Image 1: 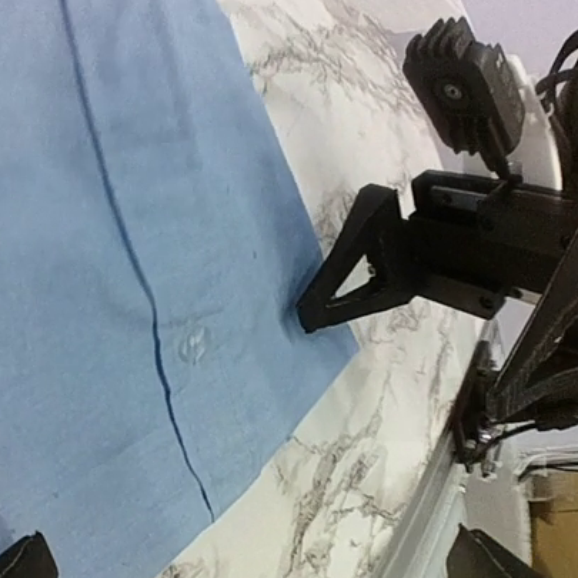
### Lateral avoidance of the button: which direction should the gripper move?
Right.

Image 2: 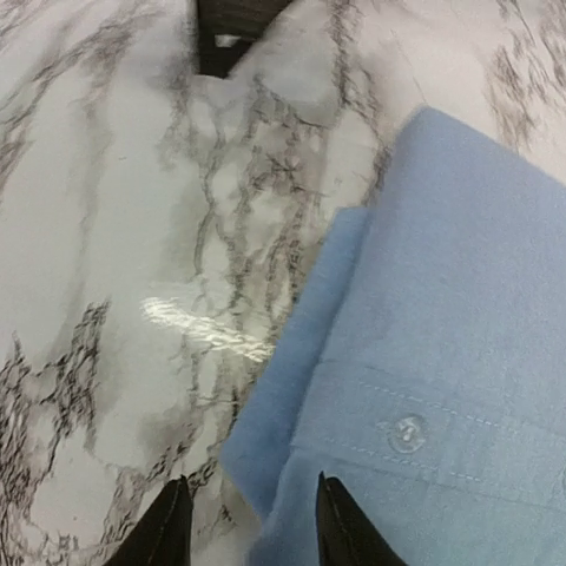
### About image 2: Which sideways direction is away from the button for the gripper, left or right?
Left.

